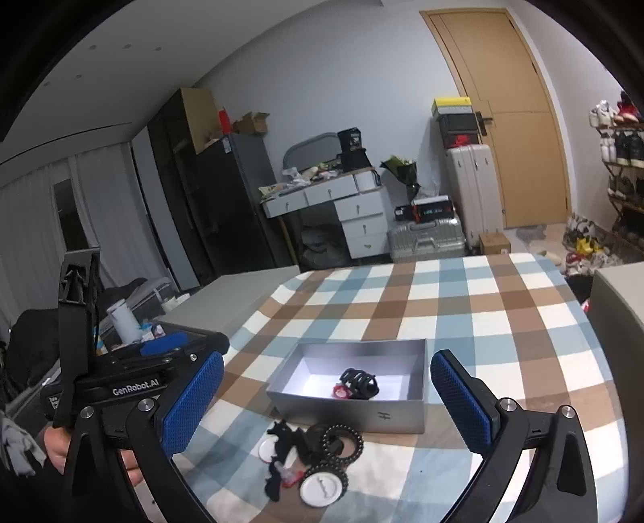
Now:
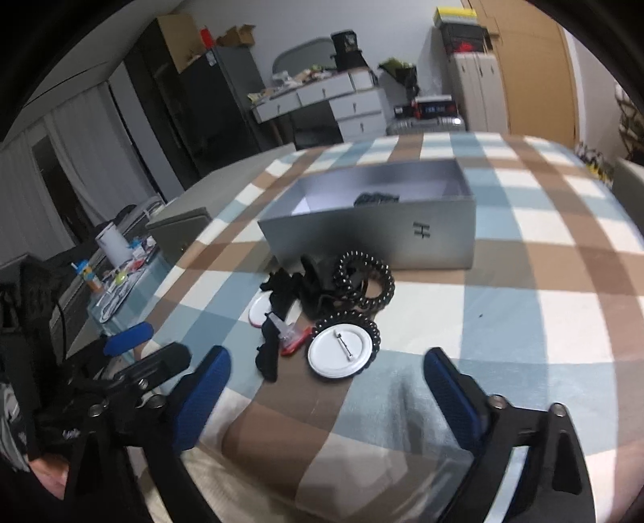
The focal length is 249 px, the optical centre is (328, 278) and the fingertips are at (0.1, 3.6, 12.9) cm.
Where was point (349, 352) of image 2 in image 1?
[326, 492]
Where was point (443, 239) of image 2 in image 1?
[400, 420]
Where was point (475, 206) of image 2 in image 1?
[424, 406]
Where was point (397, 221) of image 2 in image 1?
[366, 409]
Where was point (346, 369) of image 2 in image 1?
[324, 501]
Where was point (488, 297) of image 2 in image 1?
[430, 456]
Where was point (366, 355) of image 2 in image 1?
[337, 494]
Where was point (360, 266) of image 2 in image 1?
[340, 433]
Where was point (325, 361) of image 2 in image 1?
[311, 496]
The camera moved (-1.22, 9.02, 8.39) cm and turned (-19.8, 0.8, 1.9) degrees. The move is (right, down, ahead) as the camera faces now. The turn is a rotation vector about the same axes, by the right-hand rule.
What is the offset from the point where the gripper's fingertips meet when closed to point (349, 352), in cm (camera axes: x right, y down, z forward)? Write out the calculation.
Match in image 1: (326, 492)
Lens distortion: large, but it has little effect on this depth
With the camera's turn undone = (326, 492) rotated by (19.8, -0.8, -1.9) degrees = (328, 373)
Disparity in x = 328 - 349 = -21 px
Pixels from centre = 328 - 328 = 0 px
Depth = (focal length · move right - pixels from centre · move ahead) / disparity = (249 · (-1.22) - 0 · 8.39) / (-21) = (-303.78 - 0) / (-21) = -303.78 / (-21) = 14.5 cm
Right of the camera ≈ 1.3 cm
Down from the camera ≈ 4.5 cm
From the fingertips = (right, down, depth) - fingertips = (1.3, 4.5, 14.5) - (0.1, 3.6, 12.9) = (1.2, 0.9, 1.6) cm
Is that point where the fingertips would close? maybe
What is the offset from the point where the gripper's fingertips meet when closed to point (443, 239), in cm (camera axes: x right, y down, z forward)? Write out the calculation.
Match in image 1: (400, 420)
Lens distortion: too large to triangulate
Depth by eye ≈ 16.9 cm
Right of the camera ≈ 8.5 cm
Down from the camera ≈ -2.9 cm
From the fingertips = (right, down, depth) - fingertips = (8.5, -2.9, 16.9) - (0.1, 3.6, 12.9) = (8.4, -6.5, 4.0) cm
Is that point where the fingertips would close? no
